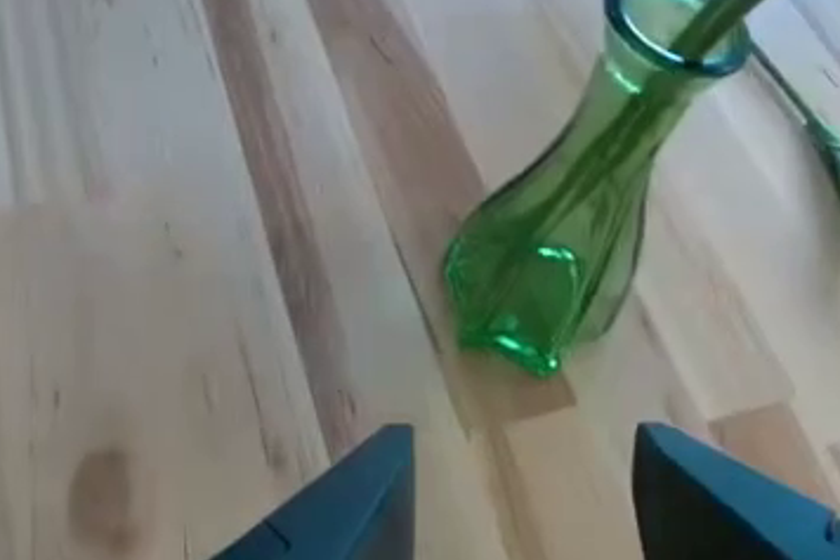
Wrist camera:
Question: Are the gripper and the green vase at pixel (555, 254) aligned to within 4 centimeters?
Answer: Yes

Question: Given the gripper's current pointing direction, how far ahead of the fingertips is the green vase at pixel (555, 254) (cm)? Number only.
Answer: 13.0

